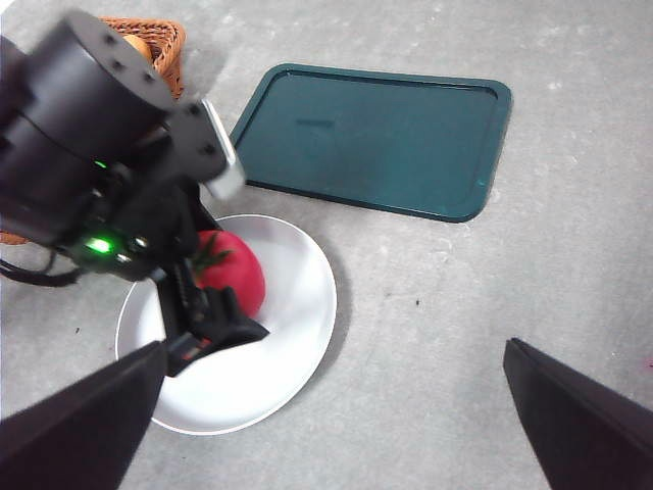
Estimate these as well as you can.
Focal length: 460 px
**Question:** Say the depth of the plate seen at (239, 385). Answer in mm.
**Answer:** 354

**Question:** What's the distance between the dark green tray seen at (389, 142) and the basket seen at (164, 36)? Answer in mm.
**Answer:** 284

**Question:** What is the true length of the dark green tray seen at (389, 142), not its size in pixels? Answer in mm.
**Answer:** 269

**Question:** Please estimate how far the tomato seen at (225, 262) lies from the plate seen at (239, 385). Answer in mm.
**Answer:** 101

